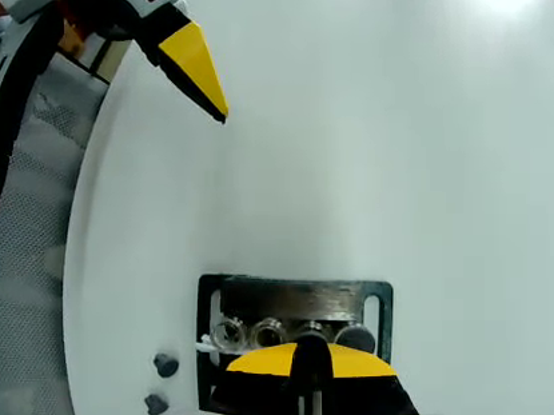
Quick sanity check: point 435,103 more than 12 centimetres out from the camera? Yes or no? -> yes
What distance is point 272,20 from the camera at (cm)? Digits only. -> 26.8
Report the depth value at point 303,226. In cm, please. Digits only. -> 20.4
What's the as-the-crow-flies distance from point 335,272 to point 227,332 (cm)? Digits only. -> 8.7
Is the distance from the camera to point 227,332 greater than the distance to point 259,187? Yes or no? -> no
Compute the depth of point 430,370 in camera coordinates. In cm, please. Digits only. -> 16.4
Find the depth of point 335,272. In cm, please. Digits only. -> 19.3
